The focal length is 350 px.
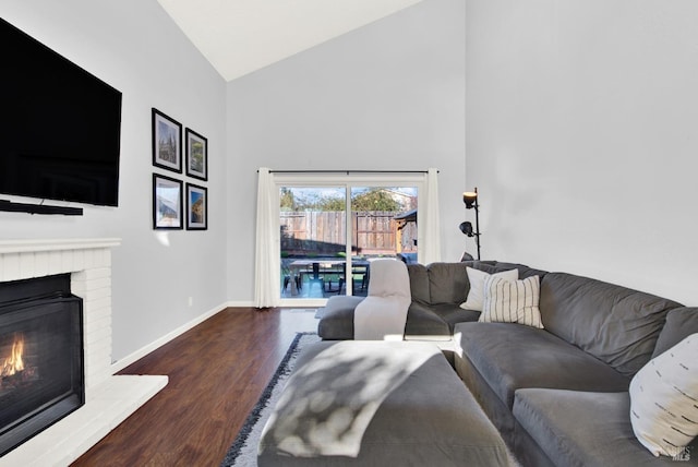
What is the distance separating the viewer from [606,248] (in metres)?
2.52

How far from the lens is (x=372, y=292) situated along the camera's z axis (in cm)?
355

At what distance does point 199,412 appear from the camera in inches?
88.2

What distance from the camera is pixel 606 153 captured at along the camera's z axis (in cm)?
250

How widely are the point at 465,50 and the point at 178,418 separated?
225 inches

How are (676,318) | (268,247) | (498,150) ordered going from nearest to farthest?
1. (676,318)
2. (498,150)
3. (268,247)

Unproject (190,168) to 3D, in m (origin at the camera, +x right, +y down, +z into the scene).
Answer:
(-1.90, -0.78, 4.18)

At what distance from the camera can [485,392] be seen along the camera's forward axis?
207 cm

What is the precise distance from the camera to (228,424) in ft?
6.88

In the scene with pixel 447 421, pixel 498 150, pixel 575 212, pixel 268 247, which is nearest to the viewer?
pixel 447 421

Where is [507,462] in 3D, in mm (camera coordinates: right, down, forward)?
(581, 837, 1278)

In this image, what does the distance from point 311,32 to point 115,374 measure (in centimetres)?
463

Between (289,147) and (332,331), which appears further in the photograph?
(289,147)

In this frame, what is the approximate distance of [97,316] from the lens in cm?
238

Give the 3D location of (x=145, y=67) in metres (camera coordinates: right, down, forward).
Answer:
(-1.90, -1.56, 3.27)

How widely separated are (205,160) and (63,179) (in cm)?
243

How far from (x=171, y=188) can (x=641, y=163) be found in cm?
403

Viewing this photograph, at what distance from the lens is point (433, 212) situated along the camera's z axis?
5141mm

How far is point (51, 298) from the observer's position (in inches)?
82.9

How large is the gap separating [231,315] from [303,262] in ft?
4.28

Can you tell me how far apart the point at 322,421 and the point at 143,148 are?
3002 millimetres

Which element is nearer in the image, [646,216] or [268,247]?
[646,216]

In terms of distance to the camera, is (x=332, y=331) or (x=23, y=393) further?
(x=332, y=331)
